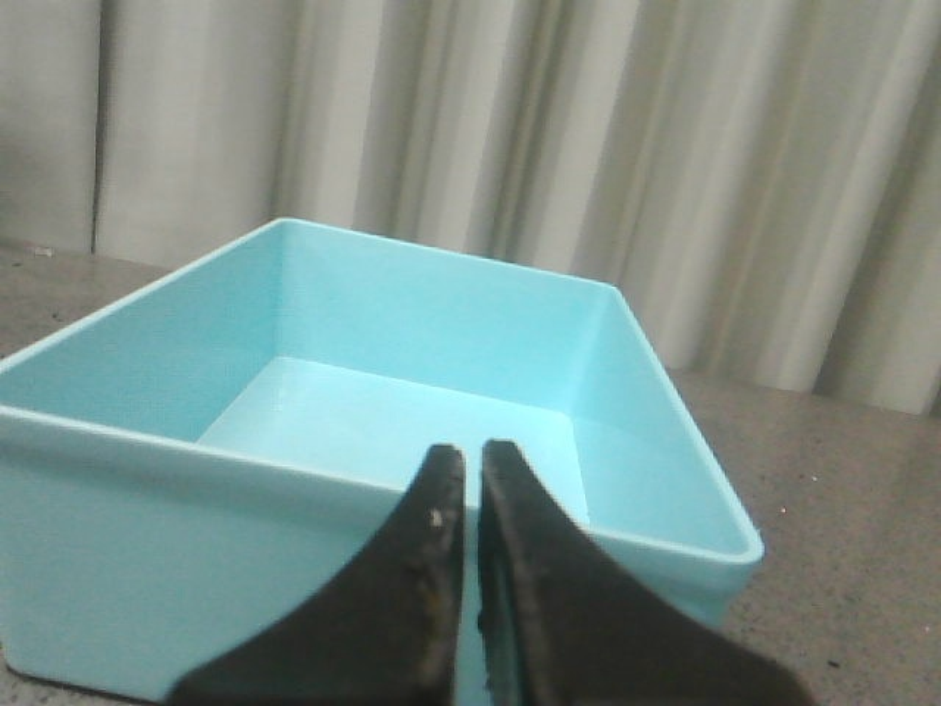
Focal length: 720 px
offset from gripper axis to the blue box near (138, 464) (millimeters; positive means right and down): (-94, 40)
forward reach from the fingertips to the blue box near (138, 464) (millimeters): 87
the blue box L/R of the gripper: left
